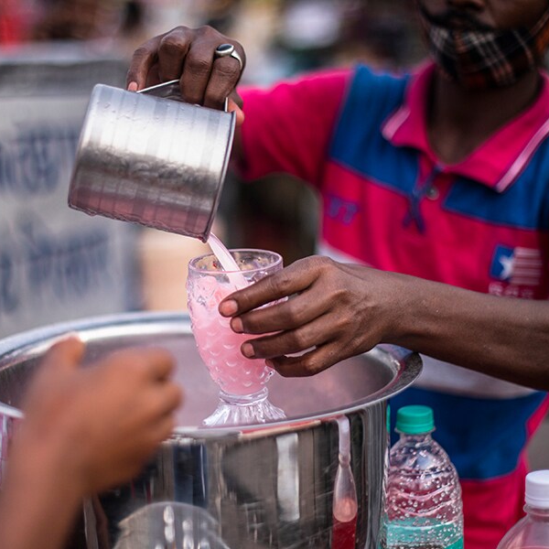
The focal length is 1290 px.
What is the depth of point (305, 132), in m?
1.624
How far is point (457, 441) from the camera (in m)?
1.457
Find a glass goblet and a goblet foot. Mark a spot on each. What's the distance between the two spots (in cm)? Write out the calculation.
Glass goblet: at (227, 341), depth ≈ 111.6 cm
Goblet foot: at (243, 410), depth ≈ 116.7 cm
Difference across the image ≈ 6.6 cm
Depth difference = 116.7 − 111.6 = 5.1 cm
Distance = √(difference across the image² + depth difference²) = √(6.6² + 5.1²) = 8.3 cm
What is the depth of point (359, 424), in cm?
103.2
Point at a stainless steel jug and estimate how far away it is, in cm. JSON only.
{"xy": [151, 159], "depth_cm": 105.4}
